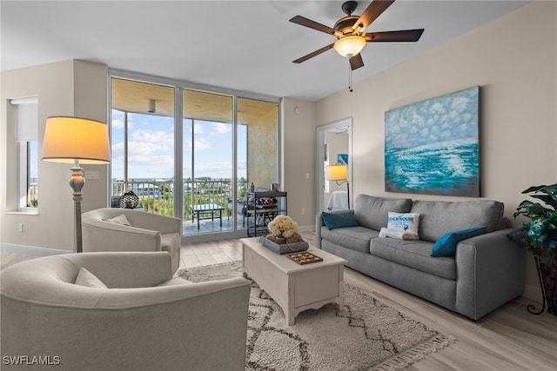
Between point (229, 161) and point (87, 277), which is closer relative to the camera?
point (87, 277)

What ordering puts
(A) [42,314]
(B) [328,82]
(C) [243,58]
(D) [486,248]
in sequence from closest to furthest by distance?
(A) [42,314] → (D) [486,248] → (C) [243,58] → (B) [328,82]

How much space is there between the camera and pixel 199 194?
4.77 meters

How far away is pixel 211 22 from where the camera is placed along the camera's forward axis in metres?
2.70

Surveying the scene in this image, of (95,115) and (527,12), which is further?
(95,115)

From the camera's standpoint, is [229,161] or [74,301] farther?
[229,161]

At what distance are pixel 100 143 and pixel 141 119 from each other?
2509 mm

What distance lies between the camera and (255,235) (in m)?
4.79

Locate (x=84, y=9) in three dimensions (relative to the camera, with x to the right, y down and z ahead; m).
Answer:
(-1.83, -1.67, 2.48)

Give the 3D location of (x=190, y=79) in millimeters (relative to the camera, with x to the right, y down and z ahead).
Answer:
(-1443, -1735, 4281)

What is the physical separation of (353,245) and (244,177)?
2.68 m

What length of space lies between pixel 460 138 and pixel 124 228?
3.55 metres

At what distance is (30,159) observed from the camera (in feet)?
13.4

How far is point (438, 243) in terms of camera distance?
224 cm

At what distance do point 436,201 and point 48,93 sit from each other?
5.32 m

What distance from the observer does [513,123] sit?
8.44ft

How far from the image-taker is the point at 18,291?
798 millimetres

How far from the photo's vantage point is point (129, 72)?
3.94 metres

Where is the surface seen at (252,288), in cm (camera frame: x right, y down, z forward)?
(-26, 103, 263)

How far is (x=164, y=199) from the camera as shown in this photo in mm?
4523

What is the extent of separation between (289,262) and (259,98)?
150 inches

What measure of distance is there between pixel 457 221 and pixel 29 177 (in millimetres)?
5908

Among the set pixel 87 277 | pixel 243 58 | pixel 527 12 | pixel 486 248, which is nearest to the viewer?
pixel 87 277
